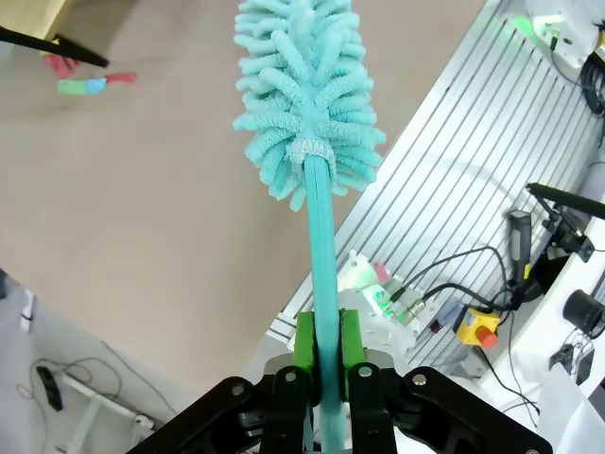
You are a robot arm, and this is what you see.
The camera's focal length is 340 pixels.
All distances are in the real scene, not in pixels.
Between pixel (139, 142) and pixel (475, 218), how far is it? My estimate is 617 mm.
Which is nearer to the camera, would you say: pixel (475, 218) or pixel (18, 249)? Pixel (18, 249) is closest.
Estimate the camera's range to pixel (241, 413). 95 mm, roughly.
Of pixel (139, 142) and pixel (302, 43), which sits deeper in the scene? The farther one is pixel (139, 142).
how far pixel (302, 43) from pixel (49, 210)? About 488 mm, straight-line.
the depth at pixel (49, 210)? Around 425 mm.
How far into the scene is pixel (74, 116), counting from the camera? Estimated at 390 mm.
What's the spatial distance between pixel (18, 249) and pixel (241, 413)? 577 mm
